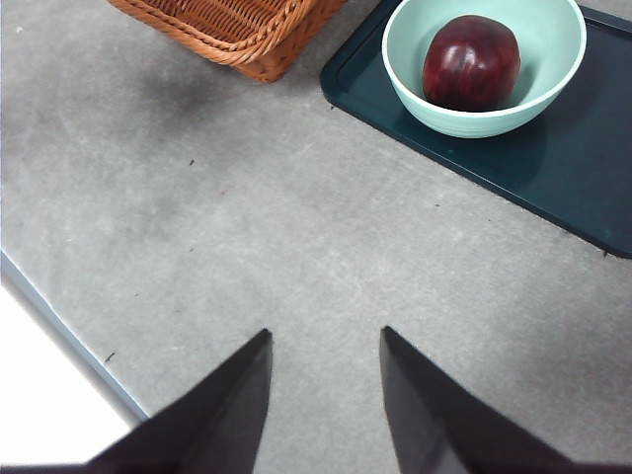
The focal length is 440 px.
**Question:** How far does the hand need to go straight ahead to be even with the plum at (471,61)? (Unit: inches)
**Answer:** 7.4

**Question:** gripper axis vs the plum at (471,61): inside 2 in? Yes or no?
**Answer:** No.

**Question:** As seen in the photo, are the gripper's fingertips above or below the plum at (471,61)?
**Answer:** Below.

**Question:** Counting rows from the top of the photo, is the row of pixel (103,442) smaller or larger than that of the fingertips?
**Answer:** Larger.

